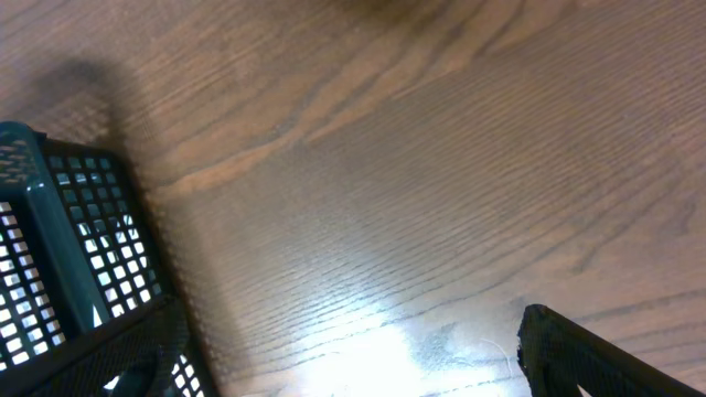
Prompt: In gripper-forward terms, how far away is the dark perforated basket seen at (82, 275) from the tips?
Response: About 11.4 cm along the axis.

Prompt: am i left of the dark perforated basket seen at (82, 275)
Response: No.

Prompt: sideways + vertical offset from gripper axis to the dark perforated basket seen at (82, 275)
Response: Move 17.4 cm to the left and 7.0 cm down.

